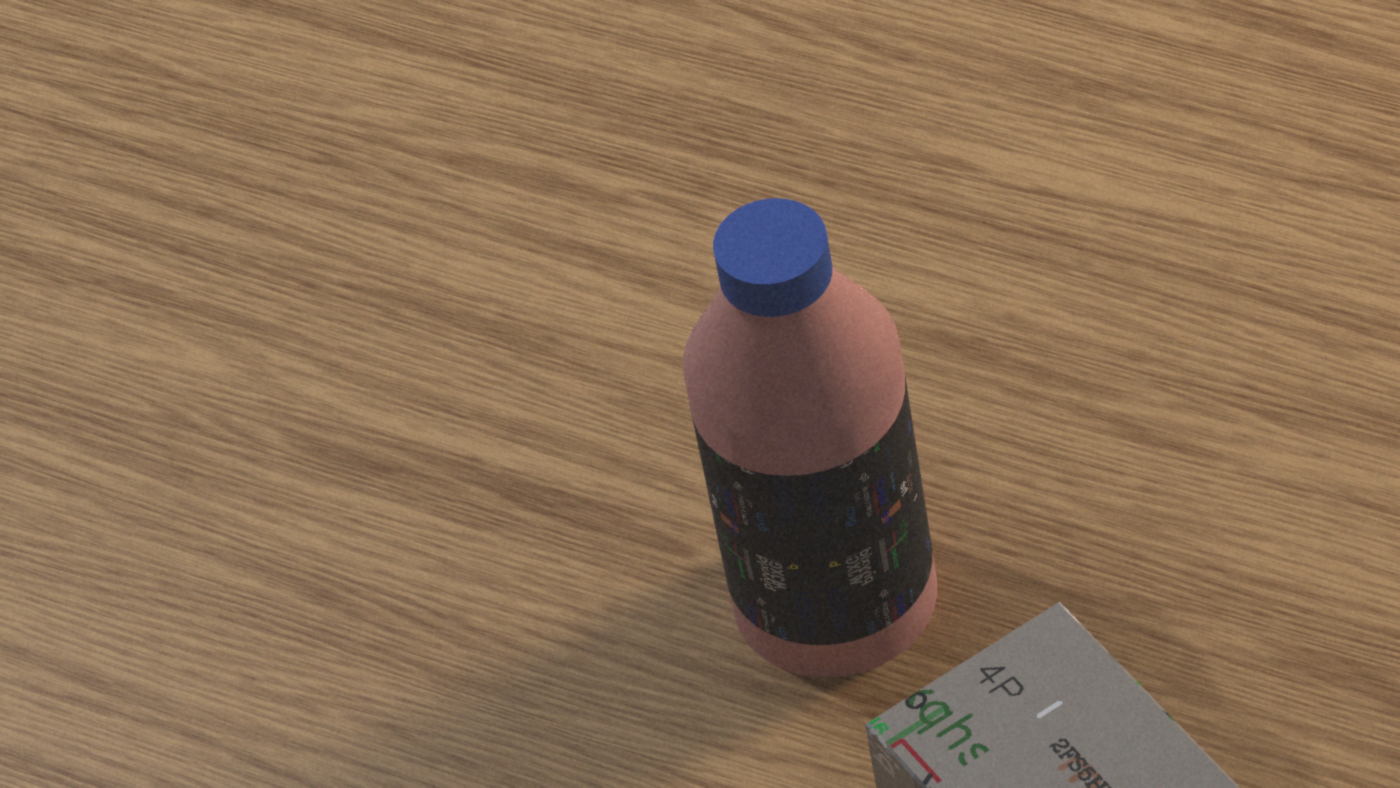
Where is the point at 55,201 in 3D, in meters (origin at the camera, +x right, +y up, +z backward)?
(-0.202, 0.060, -1.502)

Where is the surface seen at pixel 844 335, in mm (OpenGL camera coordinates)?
(38, 15, -1259)

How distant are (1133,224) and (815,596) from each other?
19.0 centimetres

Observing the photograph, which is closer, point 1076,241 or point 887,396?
point 887,396

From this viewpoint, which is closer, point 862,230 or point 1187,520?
point 1187,520

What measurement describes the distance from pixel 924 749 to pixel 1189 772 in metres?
0.068

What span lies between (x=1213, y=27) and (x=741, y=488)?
0.284 metres

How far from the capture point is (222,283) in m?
1.470

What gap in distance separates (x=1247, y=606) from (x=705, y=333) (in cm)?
18.3

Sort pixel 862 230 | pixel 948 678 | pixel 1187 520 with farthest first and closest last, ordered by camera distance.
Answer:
pixel 862 230 > pixel 1187 520 > pixel 948 678

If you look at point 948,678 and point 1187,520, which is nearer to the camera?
point 948,678

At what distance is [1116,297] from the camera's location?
141.8 centimetres

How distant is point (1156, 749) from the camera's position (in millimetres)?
1212

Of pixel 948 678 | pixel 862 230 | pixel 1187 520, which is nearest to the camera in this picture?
pixel 948 678

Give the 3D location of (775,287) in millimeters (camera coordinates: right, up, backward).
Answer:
(20, 28, -1237)

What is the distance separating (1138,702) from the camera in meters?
1.222

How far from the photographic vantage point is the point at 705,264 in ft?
4.751

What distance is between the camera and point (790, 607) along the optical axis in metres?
1.320

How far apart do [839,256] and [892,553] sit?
0.514 feet

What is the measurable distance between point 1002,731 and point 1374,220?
27.4cm

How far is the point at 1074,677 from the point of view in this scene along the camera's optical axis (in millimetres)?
1229

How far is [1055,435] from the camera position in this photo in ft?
4.551

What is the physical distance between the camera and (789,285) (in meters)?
1.238
